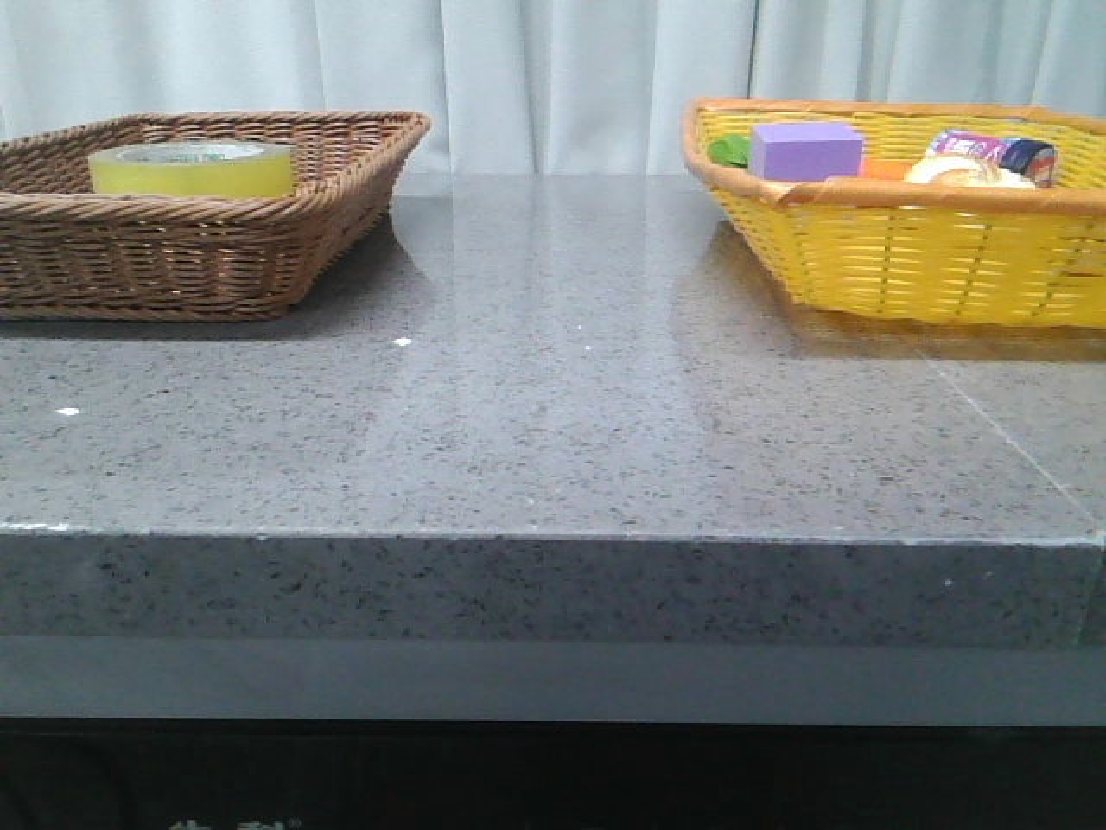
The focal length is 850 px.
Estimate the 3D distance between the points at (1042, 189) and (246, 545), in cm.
58.9
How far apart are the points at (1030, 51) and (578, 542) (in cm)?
82.9
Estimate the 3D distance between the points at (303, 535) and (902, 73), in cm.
75.9
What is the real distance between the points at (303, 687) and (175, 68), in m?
0.734
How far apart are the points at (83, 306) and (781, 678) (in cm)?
35.8
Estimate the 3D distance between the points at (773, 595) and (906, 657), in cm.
7.0
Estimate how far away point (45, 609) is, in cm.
26.4
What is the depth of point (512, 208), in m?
0.847
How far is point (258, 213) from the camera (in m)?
0.364
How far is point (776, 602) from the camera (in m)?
0.257
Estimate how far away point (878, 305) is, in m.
0.374
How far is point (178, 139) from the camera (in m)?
0.670
